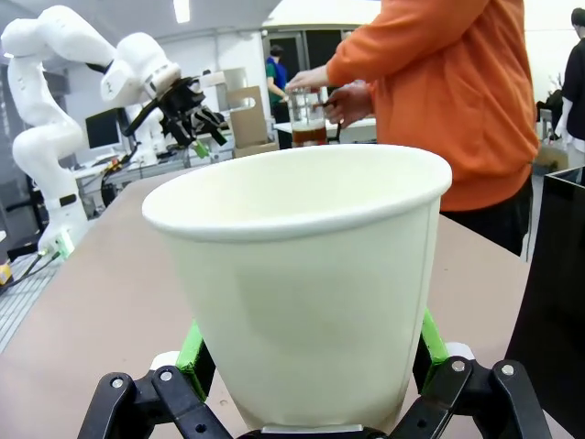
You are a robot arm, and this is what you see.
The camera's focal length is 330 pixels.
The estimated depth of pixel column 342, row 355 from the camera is 7.2 cm.
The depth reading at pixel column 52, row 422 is 17.7 cm.
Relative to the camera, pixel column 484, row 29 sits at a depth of 41.0 cm.
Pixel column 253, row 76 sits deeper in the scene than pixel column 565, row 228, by 599.0 cm.
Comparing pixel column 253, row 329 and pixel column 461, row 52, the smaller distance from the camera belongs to pixel column 253, row 329.
